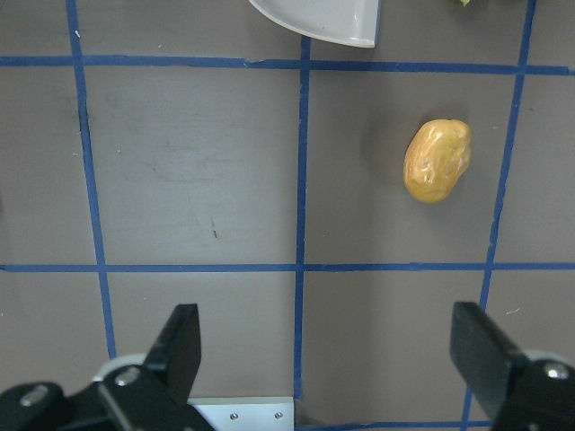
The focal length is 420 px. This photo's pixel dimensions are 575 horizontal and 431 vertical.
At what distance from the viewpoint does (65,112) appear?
451 mm

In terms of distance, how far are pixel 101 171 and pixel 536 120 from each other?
19.47 inches

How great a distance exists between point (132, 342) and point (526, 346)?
516 millimetres

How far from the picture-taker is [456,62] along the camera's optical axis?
0.46 meters

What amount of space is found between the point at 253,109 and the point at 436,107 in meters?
0.20

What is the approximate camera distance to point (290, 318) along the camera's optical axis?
53.1 centimetres

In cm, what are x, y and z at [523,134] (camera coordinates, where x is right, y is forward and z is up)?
(26.1, 48.0, 9.1)

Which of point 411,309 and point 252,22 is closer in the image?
point 252,22

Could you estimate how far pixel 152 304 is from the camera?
0.52 m

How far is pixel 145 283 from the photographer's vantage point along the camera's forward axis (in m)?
0.51

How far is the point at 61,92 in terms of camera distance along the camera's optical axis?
0.45 meters

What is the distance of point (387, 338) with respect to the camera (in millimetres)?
545

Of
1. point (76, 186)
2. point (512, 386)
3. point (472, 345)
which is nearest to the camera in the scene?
point (512, 386)

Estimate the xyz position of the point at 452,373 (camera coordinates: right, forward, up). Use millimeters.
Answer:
(212, 566, -216)

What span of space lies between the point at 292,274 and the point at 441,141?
9.03 inches

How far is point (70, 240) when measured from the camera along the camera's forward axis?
0.49 metres

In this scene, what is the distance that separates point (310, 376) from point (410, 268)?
0.643 ft

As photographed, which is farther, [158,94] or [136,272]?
[136,272]

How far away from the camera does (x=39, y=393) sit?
0.09 m

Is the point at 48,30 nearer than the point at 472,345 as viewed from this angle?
No

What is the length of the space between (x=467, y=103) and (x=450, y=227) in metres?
0.14

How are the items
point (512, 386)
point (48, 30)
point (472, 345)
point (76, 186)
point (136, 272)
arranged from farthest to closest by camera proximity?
point (136, 272) > point (76, 186) > point (48, 30) > point (472, 345) > point (512, 386)

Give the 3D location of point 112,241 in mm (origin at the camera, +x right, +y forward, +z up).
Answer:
(-214, 493, -33)
